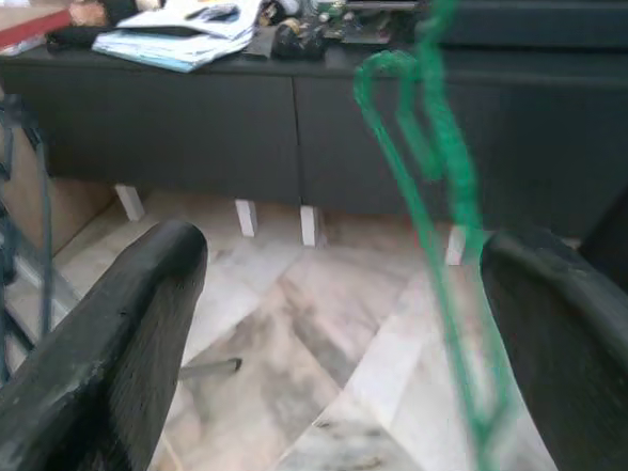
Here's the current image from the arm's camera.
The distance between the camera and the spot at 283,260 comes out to 120.2 cm.
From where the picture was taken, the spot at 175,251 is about 8.7 cm away.
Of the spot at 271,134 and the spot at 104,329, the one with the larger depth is the spot at 271,134.
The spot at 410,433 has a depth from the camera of 82.4 cm.
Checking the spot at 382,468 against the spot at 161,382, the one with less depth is the spot at 161,382.
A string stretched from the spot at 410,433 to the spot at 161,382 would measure 85.4 cm.
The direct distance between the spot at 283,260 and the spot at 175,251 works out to 111.9 cm.
